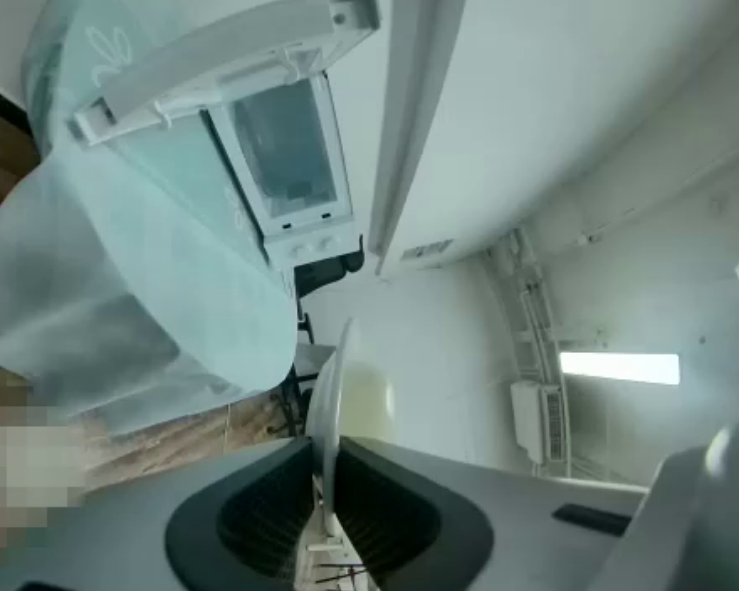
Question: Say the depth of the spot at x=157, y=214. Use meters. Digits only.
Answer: 0.23

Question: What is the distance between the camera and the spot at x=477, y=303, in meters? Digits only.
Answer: 3.77

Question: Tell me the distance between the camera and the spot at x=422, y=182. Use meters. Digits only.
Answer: 1.51

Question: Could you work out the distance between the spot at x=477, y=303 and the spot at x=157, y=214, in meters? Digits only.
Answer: 4.01

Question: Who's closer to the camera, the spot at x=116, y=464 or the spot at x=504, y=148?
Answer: spot at x=116, y=464

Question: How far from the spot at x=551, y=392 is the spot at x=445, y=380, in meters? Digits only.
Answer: 1.41

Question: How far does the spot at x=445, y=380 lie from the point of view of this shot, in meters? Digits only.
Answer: 3.56

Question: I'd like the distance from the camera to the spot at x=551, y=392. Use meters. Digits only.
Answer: 2.81

